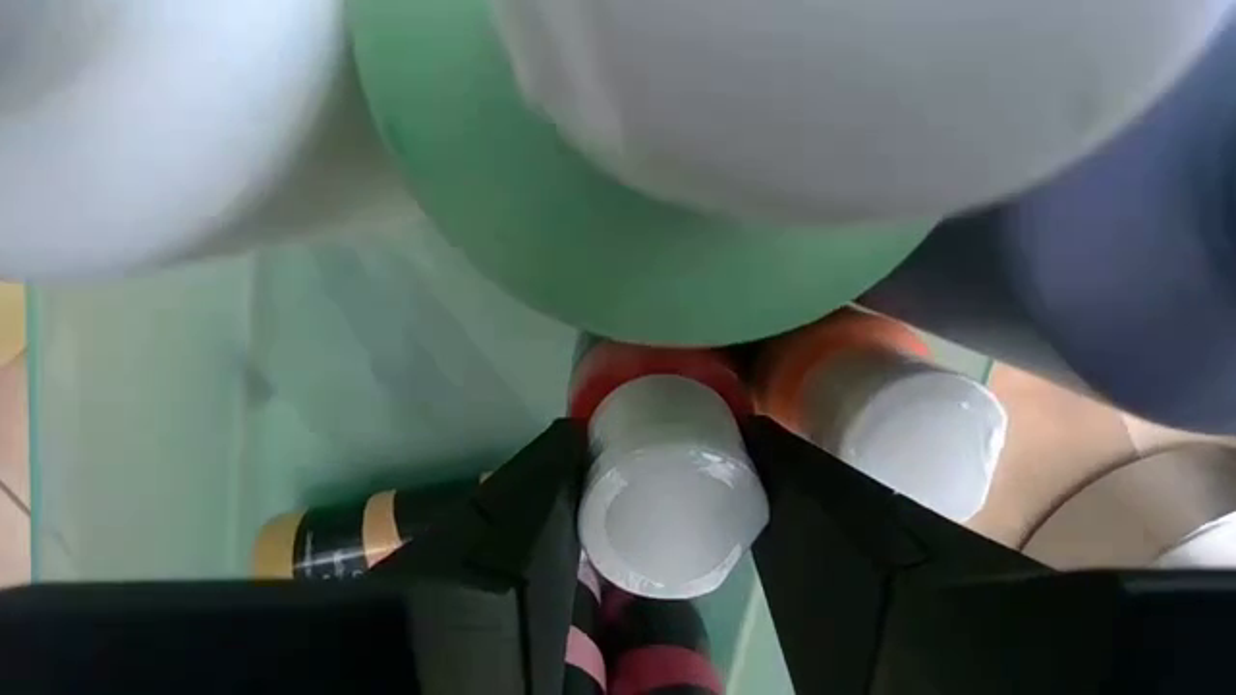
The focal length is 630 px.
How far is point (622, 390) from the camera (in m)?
0.100
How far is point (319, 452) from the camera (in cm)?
19.1
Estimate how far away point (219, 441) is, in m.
0.188
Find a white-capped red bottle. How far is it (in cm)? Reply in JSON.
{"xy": [665, 506], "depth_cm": 8.6}
